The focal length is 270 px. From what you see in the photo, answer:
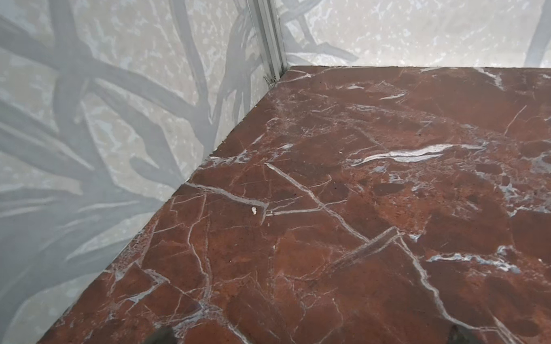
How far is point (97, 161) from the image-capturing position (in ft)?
0.988

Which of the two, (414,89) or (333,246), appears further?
(414,89)

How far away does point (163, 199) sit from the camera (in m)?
0.366

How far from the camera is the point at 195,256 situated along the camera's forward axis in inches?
9.15

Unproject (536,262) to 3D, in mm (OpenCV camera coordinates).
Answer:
(170, 55, 153)

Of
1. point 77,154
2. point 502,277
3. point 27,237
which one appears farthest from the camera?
point 77,154

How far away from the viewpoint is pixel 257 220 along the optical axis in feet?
0.797

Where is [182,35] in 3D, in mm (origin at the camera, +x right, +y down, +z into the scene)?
(-111, -158, 366)

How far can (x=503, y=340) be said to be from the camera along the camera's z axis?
131mm

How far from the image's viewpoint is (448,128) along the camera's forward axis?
265 mm

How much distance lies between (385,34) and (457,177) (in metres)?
0.277

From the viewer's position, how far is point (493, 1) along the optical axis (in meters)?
0.322

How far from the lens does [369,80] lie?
0.376 m

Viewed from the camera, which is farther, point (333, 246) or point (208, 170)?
point (208, 170)

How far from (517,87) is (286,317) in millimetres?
345

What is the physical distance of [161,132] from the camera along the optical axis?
0.356 meters

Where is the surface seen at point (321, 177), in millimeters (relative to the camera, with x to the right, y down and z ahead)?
(46, 5, 262)

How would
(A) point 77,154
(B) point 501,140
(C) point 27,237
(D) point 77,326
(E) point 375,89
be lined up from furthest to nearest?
(E) point 375,89, (A) point 77,154, (C) point 27,237, (B) point 501,140, (D) point 77,326

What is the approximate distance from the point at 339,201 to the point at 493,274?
12.0cm

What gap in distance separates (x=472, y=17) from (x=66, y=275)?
0.547 meters

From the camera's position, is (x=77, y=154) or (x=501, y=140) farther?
(x=77, y=154)

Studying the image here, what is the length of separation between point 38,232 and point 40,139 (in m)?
0.076

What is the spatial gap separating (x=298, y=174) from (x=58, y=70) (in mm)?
225
